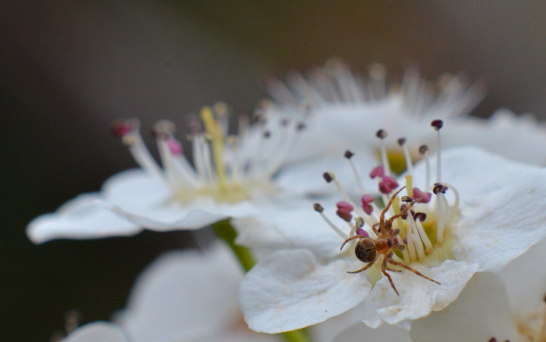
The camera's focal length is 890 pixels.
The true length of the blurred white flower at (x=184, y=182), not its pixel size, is 2.1 cm.
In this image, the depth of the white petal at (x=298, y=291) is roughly 4.7 cm.
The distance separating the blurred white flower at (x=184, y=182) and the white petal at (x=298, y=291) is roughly 1.5 cm.
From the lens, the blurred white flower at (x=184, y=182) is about 5.9 cm away.
